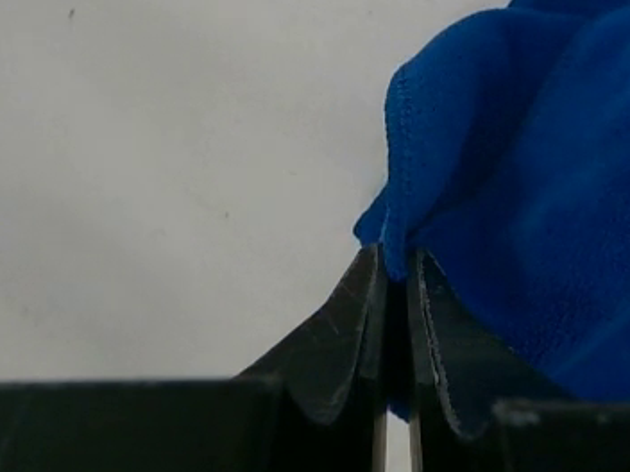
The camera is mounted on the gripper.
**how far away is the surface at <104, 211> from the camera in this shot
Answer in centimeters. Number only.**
36.0

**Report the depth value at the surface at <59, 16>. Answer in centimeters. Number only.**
35.2

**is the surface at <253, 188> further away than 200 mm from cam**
Yes.

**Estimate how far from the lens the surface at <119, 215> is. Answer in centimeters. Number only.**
35.5

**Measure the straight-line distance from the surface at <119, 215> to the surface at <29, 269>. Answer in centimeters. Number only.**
8.3

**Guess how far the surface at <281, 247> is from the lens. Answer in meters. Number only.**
0.300

